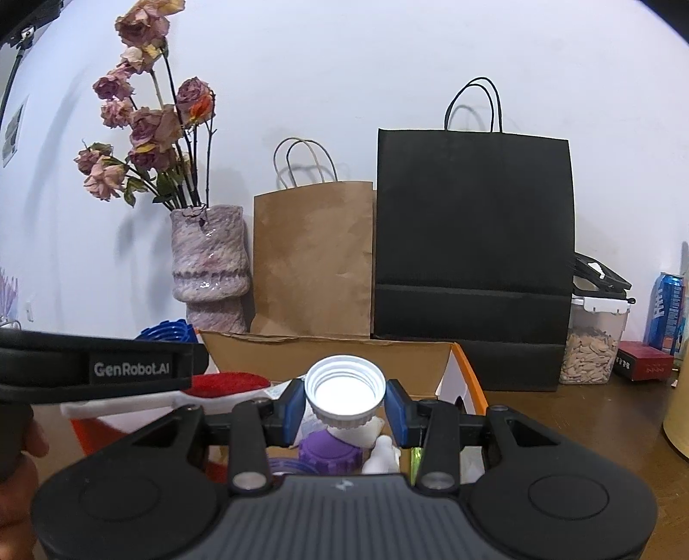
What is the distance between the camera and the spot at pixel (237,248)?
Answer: 479 millimeters
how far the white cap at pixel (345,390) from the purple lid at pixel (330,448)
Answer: 123 millimeters
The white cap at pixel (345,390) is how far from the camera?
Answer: 144 millimeters
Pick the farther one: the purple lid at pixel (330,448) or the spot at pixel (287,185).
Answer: the spot at pixel (287,185)
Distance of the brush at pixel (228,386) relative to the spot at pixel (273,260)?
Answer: 244 millimeters
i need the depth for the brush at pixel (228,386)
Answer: 290 millimeters
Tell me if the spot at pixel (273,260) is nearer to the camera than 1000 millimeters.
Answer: yes
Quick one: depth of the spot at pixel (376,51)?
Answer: 410 millimeters
